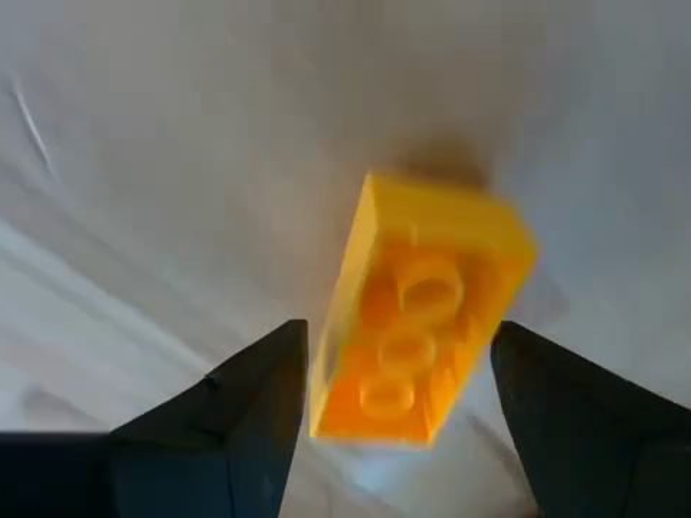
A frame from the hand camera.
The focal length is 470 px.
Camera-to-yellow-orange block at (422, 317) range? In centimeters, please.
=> 9.4 centimeters.
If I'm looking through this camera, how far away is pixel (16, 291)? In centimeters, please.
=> 12.0 centimeters.
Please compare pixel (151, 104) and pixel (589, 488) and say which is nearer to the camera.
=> Pixel (589, 488).
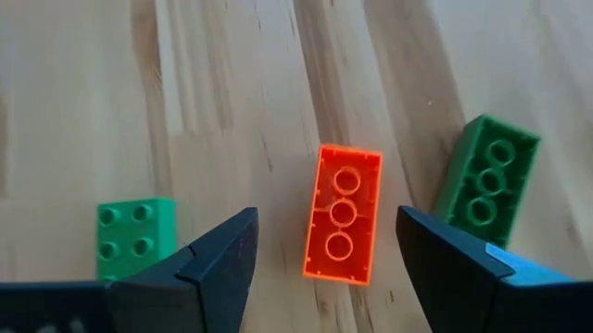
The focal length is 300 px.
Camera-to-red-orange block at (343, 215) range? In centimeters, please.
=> 14.9 centimeters.
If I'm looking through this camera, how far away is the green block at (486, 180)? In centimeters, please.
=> 15.3 centimeters.
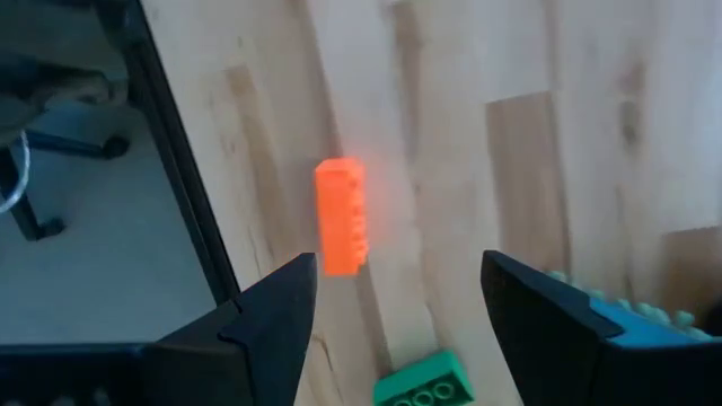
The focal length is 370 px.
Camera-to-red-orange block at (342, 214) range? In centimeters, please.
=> 20.6 centimeters.
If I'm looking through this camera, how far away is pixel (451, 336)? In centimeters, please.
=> 26.2 centimeters.
